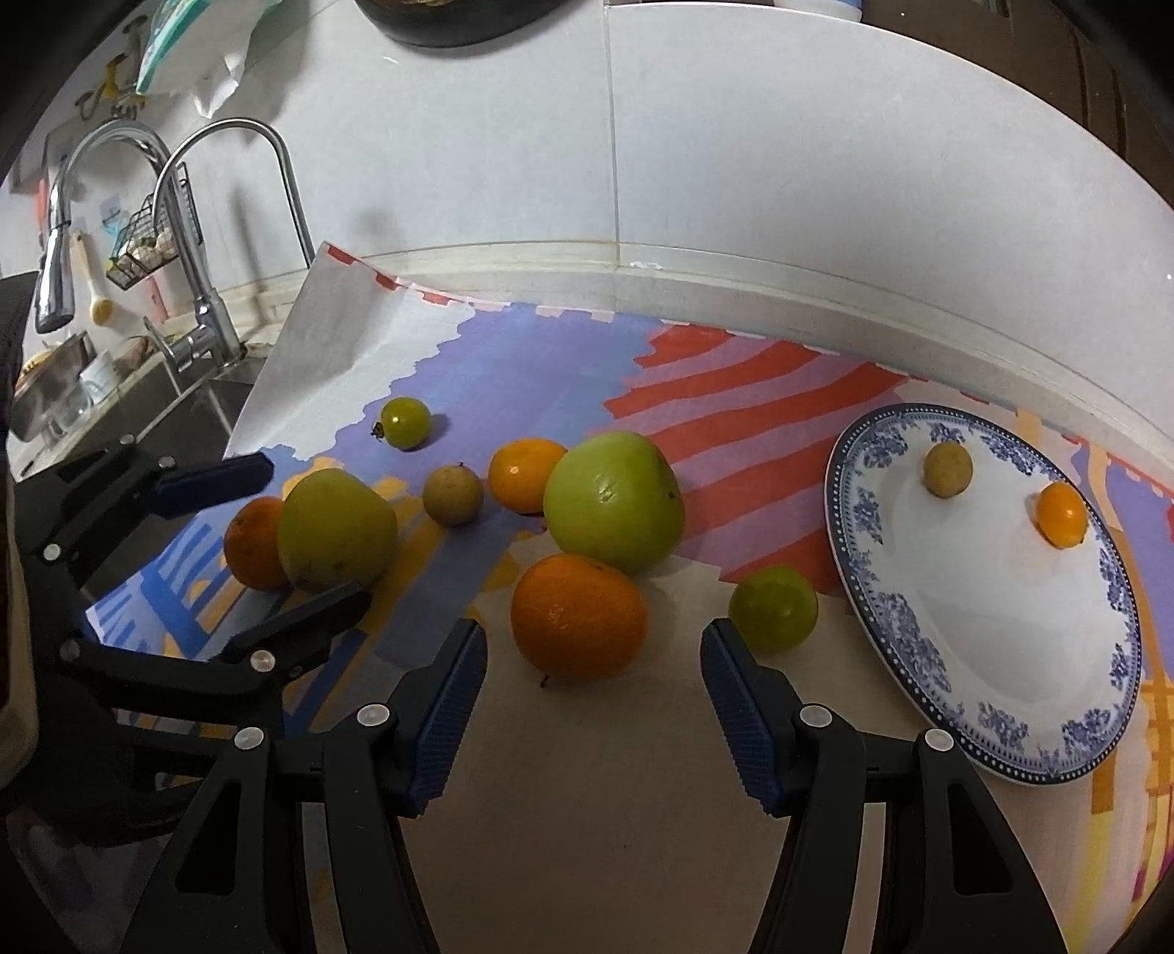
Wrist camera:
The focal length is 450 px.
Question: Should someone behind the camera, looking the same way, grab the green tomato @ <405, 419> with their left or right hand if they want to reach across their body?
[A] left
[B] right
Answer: [B] right

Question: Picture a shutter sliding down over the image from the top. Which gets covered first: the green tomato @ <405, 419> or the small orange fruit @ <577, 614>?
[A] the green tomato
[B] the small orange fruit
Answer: [A] the green tomato

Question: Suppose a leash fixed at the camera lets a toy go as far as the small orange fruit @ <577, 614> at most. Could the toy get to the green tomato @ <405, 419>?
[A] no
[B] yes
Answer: [A] no

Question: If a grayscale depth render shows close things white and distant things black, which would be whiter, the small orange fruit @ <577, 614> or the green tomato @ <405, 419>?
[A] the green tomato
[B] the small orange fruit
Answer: [B] the small orange fruit

